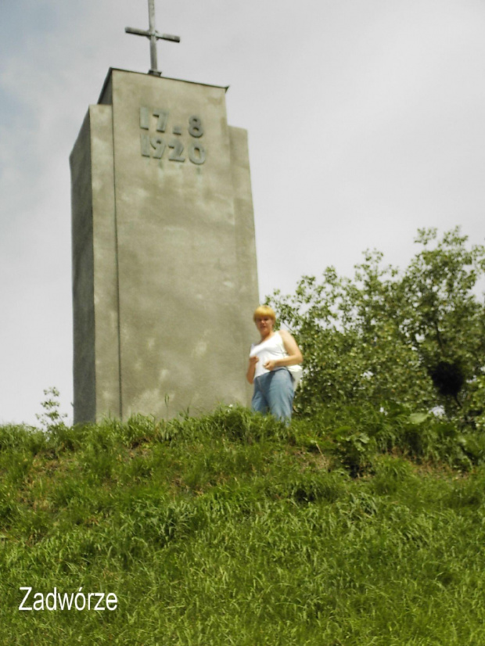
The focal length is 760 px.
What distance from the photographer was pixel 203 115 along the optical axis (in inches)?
408

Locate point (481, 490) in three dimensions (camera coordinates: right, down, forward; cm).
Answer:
(204, 143, 644)

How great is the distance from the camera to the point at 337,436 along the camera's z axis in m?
7.20

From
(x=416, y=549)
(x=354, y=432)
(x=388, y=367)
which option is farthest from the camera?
(x=388, y=367)

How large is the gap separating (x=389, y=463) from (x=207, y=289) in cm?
370

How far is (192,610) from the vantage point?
4703mm

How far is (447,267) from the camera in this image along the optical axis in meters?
23.7

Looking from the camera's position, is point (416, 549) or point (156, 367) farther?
point (156, 367)

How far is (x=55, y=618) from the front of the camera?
4777 mm

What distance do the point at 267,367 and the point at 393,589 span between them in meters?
3.34

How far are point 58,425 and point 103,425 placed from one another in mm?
475

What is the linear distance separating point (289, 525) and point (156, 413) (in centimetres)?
347

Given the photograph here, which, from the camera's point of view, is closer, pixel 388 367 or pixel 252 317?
pixel 252 317

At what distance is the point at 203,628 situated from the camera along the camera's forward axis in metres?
4.52

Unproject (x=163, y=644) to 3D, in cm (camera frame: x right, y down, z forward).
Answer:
(-46, 186, 438)

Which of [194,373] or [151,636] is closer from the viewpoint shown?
[151,636]

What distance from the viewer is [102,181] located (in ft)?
31.4

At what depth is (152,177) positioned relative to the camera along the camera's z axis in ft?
32.0

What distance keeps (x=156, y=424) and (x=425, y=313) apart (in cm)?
1693

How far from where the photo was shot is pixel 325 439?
7.38 meters

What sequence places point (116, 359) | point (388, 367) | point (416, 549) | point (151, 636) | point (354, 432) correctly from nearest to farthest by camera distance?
point (151, 636)
point (416, 549)
point (354, 432)
point (116, 359)
point (388, 367)

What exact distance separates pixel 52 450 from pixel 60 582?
96.2 inches

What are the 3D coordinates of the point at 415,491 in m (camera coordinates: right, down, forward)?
(1.47, 1.43, 6.42)
